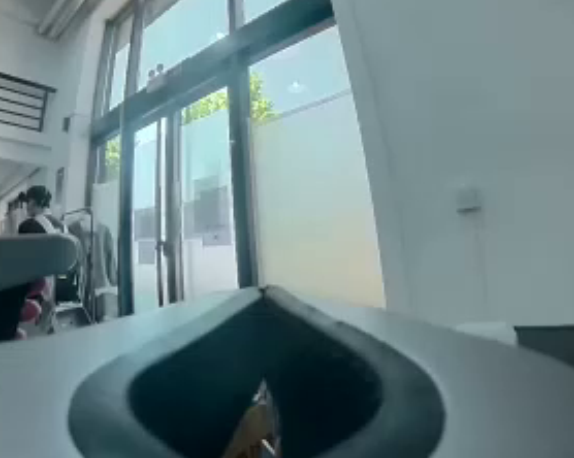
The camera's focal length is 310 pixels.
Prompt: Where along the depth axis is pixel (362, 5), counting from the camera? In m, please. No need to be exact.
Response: 1.2

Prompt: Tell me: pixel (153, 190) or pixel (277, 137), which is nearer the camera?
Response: pixel (277, 137)

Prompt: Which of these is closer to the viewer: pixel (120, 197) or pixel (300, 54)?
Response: pixel (300, 54)

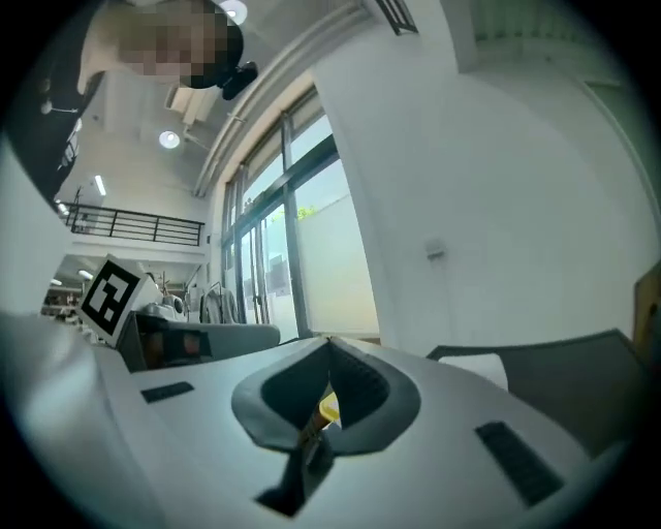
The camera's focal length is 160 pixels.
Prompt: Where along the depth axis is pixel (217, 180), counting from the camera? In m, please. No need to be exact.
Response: 3.3

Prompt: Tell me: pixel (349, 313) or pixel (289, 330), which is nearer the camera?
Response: pixel (349, 313)

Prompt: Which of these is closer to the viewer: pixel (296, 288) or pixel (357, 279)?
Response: pixel (357, 279)

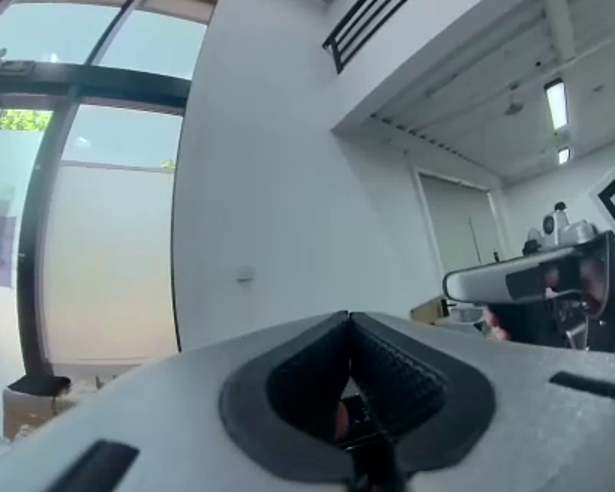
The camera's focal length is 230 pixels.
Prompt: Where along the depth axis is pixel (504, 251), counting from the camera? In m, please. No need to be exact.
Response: 3.9

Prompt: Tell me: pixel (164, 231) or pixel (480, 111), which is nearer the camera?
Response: pixel (164, 231)

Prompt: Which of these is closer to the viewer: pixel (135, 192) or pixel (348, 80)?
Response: pixel (135, 192)

